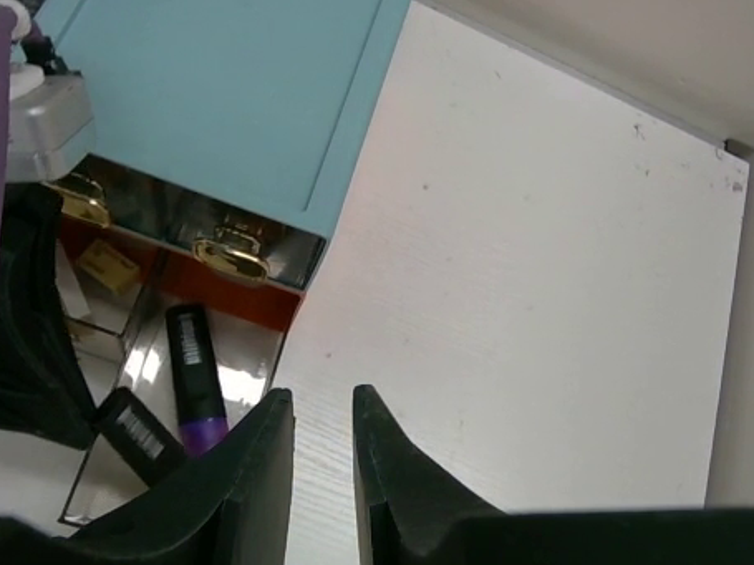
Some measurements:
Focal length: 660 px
The approach-axis offset between the TCP and the teal drawer box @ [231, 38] is twenty-three centimetres.
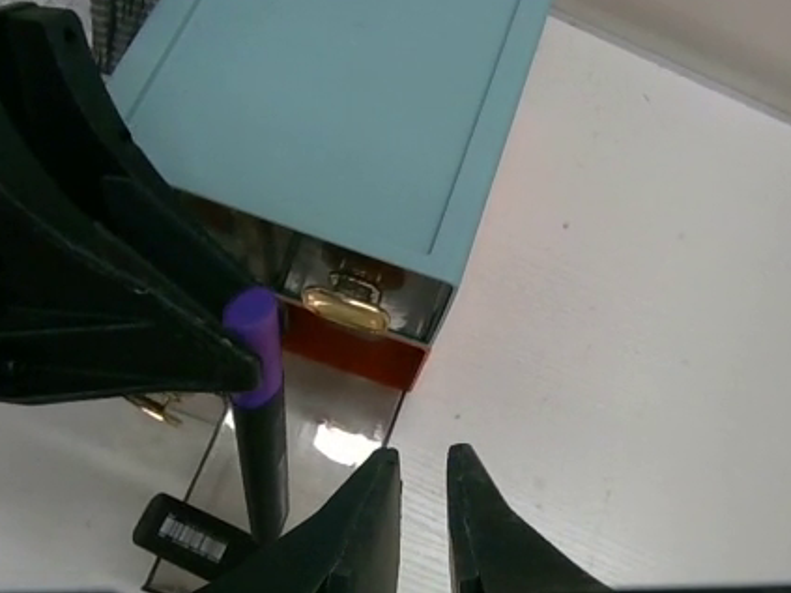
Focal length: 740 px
The approach-axis offset between the TCP and the teal drawer box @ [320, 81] is twenty-two centimetres.
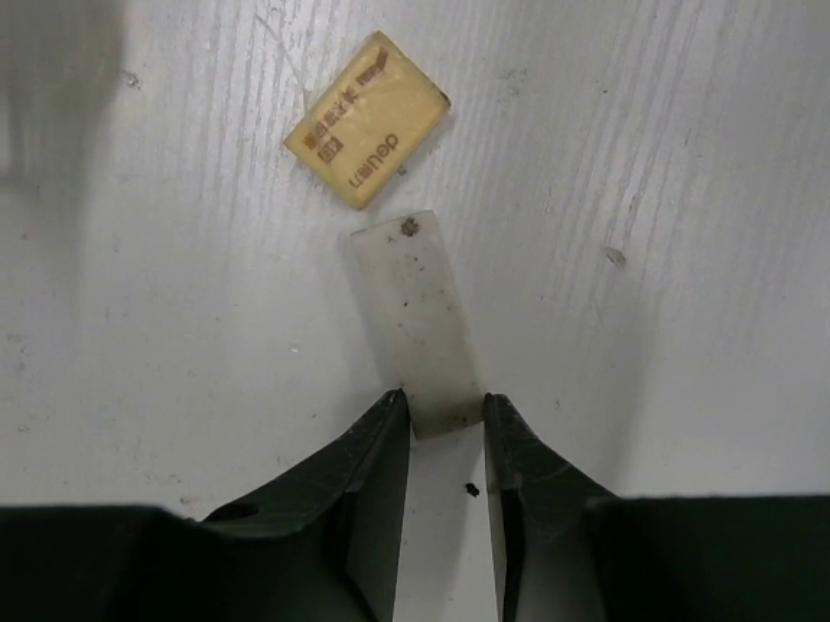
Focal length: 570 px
The approach-axis offset between the TCP and the yellow eraser @ [380, 110] is four centimetres.
